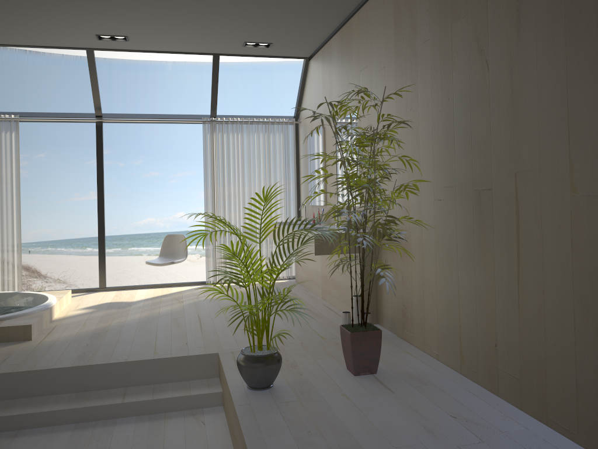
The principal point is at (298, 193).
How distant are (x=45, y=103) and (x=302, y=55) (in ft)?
38.7

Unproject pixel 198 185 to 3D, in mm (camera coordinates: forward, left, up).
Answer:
(16592, 3233, 270)

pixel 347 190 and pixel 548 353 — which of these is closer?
pixel 548 353

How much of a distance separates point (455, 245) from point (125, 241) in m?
14.5

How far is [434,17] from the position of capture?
129 inches

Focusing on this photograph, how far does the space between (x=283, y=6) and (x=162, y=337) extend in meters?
2.97

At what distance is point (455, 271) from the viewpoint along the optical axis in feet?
10.2

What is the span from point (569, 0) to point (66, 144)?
15.5 m

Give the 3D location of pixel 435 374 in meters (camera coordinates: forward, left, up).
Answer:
(3.08, -0.81, -1.08)

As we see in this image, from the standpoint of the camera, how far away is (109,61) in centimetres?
1599

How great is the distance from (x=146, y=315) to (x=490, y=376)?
3.24m

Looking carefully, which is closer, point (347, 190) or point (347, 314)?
point (347, 190)

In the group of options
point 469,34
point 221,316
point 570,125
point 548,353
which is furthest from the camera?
point 221,316

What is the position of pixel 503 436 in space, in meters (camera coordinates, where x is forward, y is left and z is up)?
(2.27, -0.90, -1.07)

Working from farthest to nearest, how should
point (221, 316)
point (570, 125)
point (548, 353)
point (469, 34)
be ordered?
1. point (221, 316)
2. point (469, 34)
3. point (548, 353)
4. point (570, 125)

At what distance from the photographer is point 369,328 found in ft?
10.3

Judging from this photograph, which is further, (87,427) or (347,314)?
(347,314)

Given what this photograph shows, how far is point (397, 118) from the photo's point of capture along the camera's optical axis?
3850mm

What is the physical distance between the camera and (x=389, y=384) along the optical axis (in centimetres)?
292

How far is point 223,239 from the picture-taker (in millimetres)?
6543

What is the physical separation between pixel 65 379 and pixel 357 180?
2.30 metres

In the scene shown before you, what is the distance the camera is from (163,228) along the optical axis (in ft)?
53.7

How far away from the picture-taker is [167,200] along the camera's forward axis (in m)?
16.4
